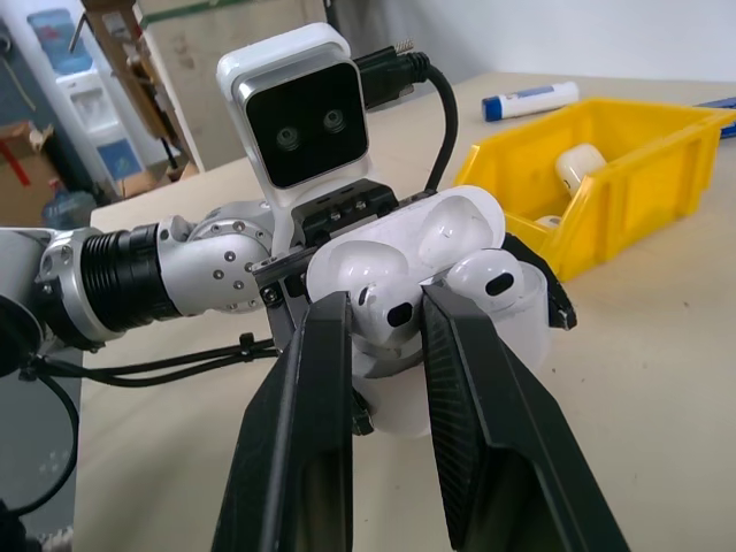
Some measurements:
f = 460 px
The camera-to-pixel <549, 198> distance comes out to 0.42 metres.
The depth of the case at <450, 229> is 0.12 metres.
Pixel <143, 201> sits 0.75 metres from the camera.
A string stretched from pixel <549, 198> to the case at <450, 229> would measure 0.34 metres.
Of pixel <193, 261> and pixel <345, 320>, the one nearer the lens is pixel <345, 320>.
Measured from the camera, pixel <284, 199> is 0.18 metres away.
